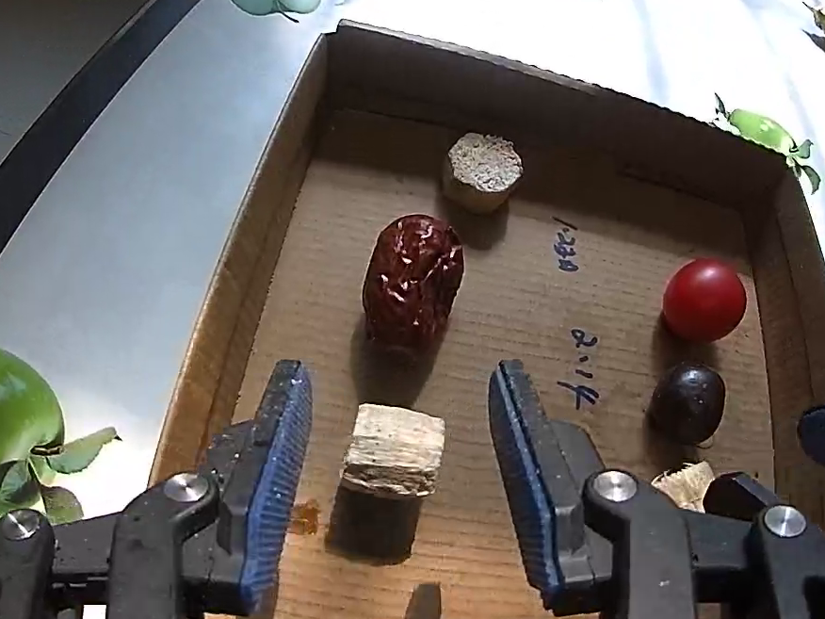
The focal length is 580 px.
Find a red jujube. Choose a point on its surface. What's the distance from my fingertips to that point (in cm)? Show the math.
Where the fingertips would meet: pixel (400, 374), depth ≈ 13.1 cm
Red jujube: pixel (412, 283), depth ≈ 15.9 cm
Forward = object depth - fingertip depth = 15.9 - 13.1 = 2.8 cm
Right of the fingertips ≈ 0.3 cm
Down from the fingertips ≈ -1.8 cm
Total distance = √(forward² + right² + down²) = √(2.8² + 0.3² + (-1.8)²) = 3.3 cm
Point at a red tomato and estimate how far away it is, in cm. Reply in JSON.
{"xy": [703, 299], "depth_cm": 17.3}
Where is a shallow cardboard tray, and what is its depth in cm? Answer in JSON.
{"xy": [805, 250], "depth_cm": 18.7}
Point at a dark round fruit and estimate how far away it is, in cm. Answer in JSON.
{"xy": [687, 402], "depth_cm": 15.7}
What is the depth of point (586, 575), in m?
0.065
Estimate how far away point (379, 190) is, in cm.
20.3
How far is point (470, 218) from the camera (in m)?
0.202
